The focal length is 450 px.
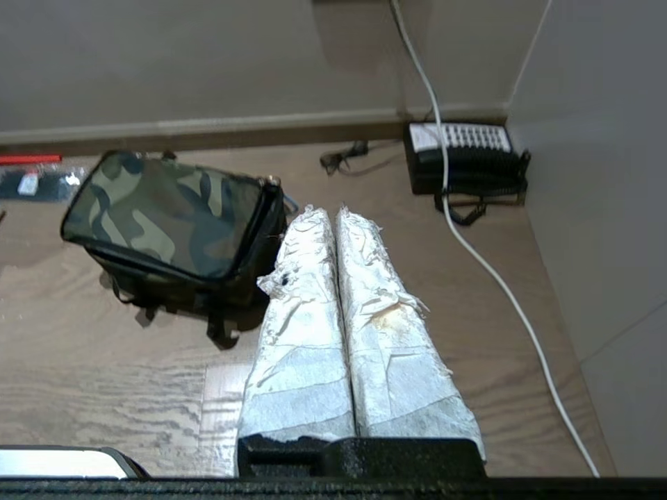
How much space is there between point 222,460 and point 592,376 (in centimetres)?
57.4

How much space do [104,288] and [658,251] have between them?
33.65 inches

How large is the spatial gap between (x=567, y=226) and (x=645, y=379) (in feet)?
0.847

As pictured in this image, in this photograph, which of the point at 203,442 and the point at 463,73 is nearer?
the point at 203,442

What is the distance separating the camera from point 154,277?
0.675 metres

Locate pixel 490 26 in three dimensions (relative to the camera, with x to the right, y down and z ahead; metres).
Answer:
(0.273, -0.393, 0.810)

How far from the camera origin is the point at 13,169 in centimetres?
95.2

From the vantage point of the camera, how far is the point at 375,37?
0.807 meters

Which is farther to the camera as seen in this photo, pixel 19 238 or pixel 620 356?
pixel 19 238

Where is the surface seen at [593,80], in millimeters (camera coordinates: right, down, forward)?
(373, -246, 681)

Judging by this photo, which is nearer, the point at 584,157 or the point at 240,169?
the point at 584,157

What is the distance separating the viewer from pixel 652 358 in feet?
1.916

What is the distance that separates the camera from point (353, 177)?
95.7 centimetres

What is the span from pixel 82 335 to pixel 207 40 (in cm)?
57.2

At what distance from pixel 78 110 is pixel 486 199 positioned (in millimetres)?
854

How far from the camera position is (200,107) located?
0.912 meters

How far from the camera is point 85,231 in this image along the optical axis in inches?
26.51

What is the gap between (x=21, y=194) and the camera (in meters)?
0.913

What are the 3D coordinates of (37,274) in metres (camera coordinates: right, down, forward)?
(-0.577, 0.048, 0.819)

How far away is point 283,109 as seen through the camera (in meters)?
0.933

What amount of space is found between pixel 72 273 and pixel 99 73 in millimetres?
390
